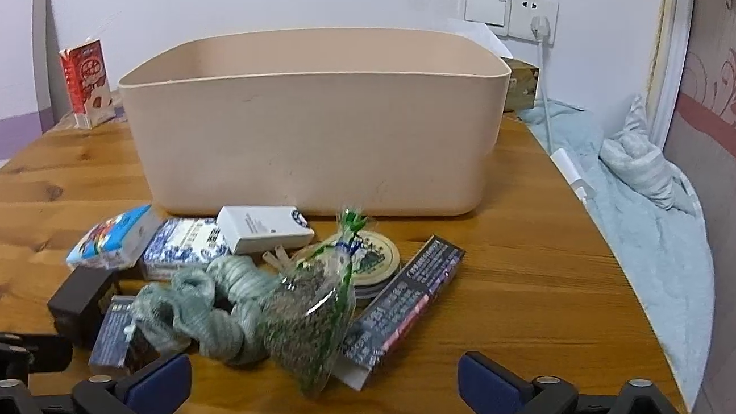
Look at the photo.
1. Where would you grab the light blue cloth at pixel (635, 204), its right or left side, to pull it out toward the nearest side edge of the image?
right
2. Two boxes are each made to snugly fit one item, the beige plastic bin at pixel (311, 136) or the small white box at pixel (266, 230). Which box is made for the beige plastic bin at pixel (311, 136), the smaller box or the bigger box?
the bigger box
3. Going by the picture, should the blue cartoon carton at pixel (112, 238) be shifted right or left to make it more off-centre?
left
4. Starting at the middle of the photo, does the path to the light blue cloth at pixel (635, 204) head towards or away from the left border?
away from
